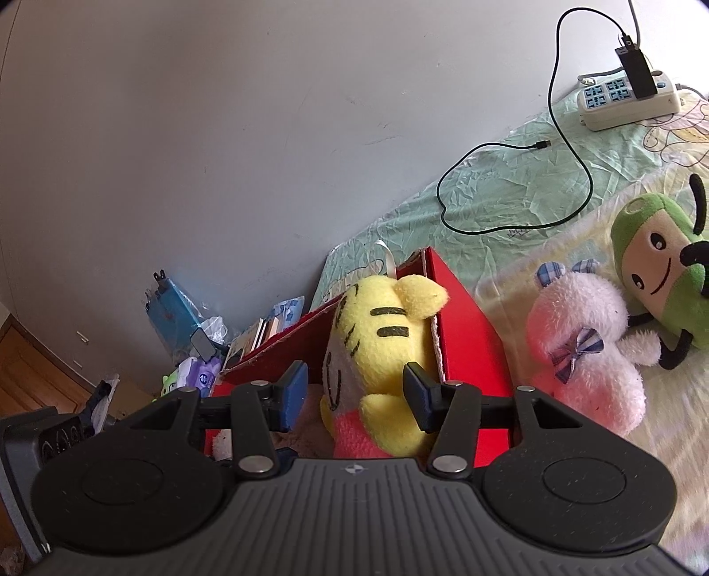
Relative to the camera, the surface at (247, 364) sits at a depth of 337 millimetres.
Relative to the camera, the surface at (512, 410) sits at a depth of 81 millimetres.
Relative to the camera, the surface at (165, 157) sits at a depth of 609 millimetres.
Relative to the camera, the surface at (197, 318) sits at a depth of 847 millimetres.
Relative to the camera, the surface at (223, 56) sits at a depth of 457 millimetres.
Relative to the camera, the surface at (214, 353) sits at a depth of 782 millimetres.
